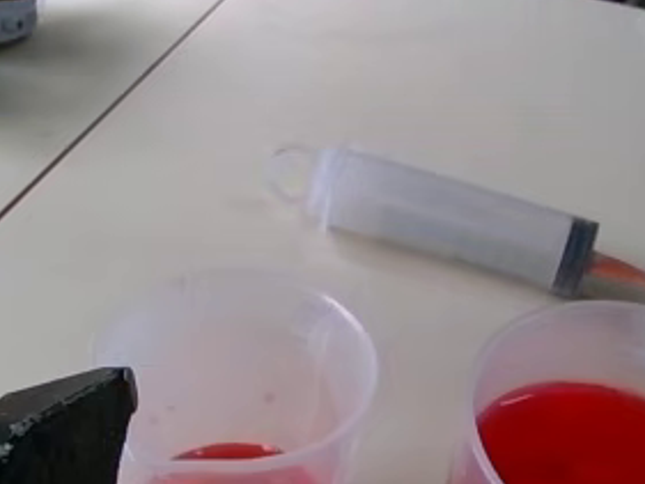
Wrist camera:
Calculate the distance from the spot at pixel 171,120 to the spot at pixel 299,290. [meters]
That's roughly 0.262 meters.
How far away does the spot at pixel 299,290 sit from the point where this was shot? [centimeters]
I'd estimate 26.0 centimeters.
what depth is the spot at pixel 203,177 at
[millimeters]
It's roughly 457 millimeters from the lens.
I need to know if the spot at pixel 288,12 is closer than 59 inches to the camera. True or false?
True.
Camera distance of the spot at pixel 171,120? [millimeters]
499 millimeters from the camera.
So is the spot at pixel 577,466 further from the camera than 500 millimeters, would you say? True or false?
False.
